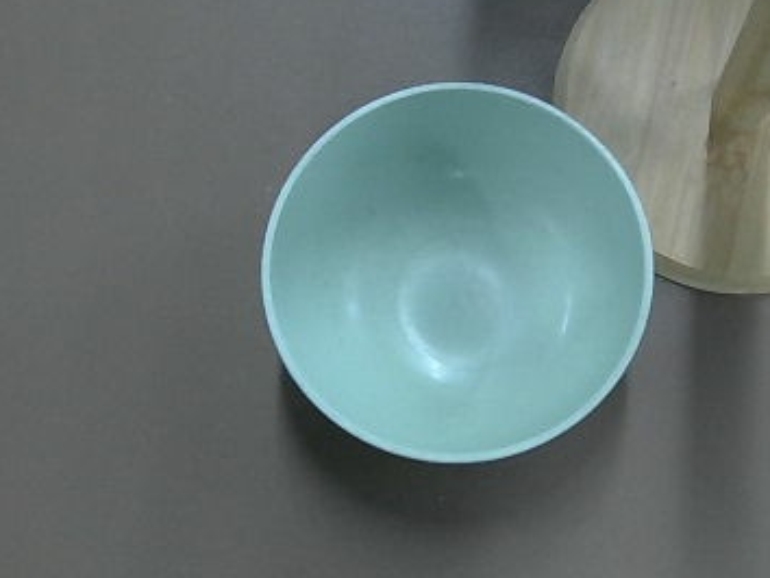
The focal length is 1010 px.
(1) Image-space vertical direction needed to move the wooden stand at (x=749, y=77) onto the green bowl at (x=455, y=272): up or down?
a: up
b: down
Solution: b
(2) For the green bowl at (x=455, y=272) to end up at the wooden stand at (x=749, y=77), does it shift right or left?
a: left
b: right
Solution: b
(3) Based on the photo, is the green bowl at (x=455, y=272) narrow enough to grip with fingers that open to 0.2 m?
a: No
b: Yes
Solution: b
